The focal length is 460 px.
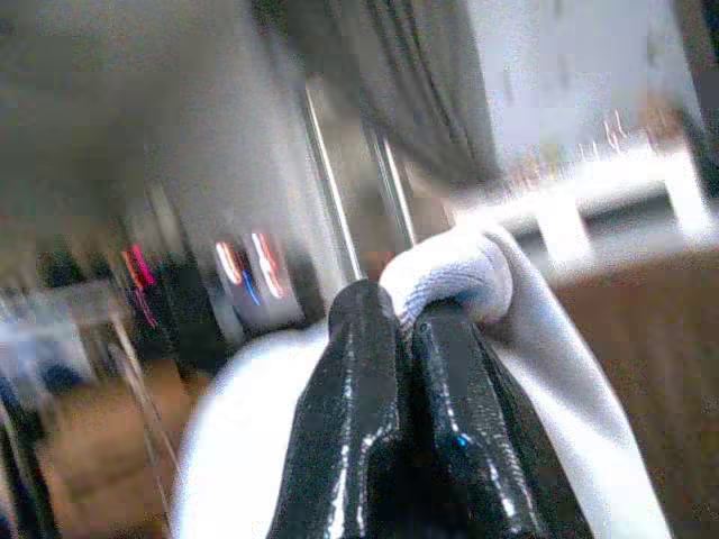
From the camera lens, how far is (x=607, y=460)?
0.318 ft

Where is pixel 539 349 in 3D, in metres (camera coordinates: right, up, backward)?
(0.041, -0.019, -0.103)

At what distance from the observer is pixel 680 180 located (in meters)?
1.020

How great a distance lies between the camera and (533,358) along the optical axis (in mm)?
103

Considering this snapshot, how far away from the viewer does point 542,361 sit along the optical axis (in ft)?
0.336

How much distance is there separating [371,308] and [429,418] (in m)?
0.021

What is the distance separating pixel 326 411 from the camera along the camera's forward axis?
6.1 centimetres

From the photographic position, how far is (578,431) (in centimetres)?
9.6

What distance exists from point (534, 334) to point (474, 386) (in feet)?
0.150

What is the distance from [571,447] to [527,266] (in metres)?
0.039

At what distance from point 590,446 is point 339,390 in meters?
0.066

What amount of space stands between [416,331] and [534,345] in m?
0.040

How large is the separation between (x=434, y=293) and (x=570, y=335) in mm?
42

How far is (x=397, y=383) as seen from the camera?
0.063 meters

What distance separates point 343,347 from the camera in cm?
6.8

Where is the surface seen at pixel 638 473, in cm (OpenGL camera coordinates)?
(6.4, -4.8, -10.3)

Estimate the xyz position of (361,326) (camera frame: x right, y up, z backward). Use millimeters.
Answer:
(0, -10, -72)

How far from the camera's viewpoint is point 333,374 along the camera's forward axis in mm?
64
